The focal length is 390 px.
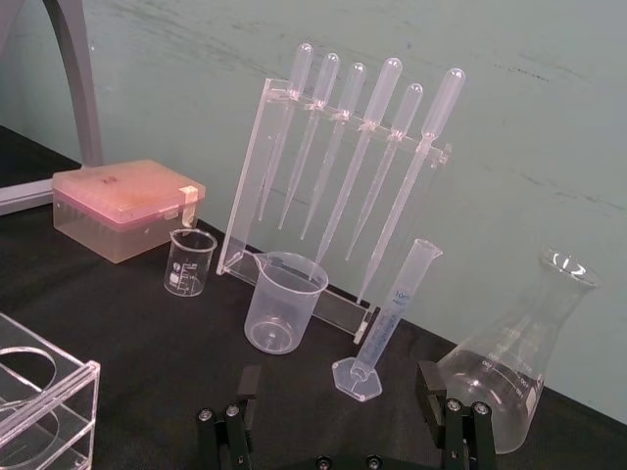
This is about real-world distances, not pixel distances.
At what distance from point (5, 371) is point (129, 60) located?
672 mm

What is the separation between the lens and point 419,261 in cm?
26.5

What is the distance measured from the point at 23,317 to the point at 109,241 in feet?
0.304

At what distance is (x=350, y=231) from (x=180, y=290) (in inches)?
15.09

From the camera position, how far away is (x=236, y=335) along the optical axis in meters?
0.317

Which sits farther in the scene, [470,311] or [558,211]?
[470,311]

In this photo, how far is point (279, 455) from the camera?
0.781 feet

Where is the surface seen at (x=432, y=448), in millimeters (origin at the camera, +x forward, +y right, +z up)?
(280, 84, -152)

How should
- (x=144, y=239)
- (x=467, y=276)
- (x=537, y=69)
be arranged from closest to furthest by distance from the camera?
(x=144, y=239), (x=537, y=69), (x=467, y=276)

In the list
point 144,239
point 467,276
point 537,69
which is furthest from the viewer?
point 467,276

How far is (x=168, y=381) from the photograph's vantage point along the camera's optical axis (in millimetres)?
258

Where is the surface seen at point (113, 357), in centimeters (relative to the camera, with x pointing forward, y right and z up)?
(25.9, -13.8, -7.9)

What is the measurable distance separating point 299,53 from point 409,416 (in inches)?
11.79

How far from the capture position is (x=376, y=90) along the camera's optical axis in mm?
298

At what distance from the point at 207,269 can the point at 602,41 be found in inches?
21.52

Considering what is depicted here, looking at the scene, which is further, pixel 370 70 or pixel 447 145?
pixel 370 70

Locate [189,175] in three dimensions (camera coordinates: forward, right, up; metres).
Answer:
(0.761, -0.252, 0.129)

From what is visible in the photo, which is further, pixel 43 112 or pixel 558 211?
pixel 43 112

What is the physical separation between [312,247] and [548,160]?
0.400 meters

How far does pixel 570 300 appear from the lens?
24.6 cm

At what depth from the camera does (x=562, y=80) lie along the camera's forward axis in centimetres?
50.3

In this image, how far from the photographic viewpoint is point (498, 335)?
0.290 metres

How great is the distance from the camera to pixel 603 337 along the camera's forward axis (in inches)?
23.07
